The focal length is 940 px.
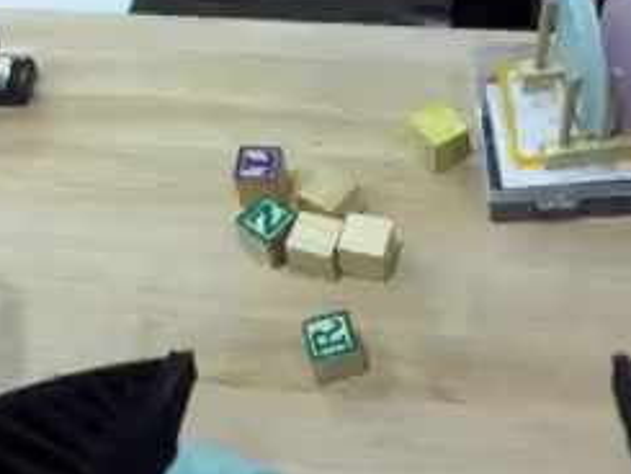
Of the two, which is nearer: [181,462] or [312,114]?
[181,462]

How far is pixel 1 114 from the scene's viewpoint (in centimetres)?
71.8

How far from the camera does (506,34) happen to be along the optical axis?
0.717 m

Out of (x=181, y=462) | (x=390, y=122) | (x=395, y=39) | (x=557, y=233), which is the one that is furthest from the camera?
(x=395, y=39)

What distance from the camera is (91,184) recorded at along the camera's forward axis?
0.672 meters

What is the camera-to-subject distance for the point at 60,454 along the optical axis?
0.482 ft

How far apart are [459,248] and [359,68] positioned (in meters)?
0.178

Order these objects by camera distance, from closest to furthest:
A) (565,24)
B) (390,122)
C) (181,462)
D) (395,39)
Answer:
(181,462) < (565,24) < (390,122) < (395,39)

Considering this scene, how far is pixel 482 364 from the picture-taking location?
56.2cm

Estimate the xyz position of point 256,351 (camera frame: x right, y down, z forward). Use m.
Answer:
(-0.036, 0.071, 0.583)

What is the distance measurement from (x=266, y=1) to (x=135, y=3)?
869 millimetres

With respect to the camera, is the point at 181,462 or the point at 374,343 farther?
the point at 374,343

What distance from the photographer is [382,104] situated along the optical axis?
0.690 metres

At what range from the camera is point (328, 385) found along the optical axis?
56.5cm

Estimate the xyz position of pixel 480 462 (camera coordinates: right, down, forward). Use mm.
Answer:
(94, 129, 527)

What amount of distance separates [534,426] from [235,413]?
176 millimetres

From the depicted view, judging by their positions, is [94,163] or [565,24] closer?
[565,24]

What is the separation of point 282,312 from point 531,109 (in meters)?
0.213

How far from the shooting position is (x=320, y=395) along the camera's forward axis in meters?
0.561

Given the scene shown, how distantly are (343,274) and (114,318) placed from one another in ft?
0.484

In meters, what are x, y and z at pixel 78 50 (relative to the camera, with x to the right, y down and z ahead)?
(-0.180, -0.142, 0.750)

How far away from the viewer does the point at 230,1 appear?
203.0 centimetres

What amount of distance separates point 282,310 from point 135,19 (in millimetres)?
297
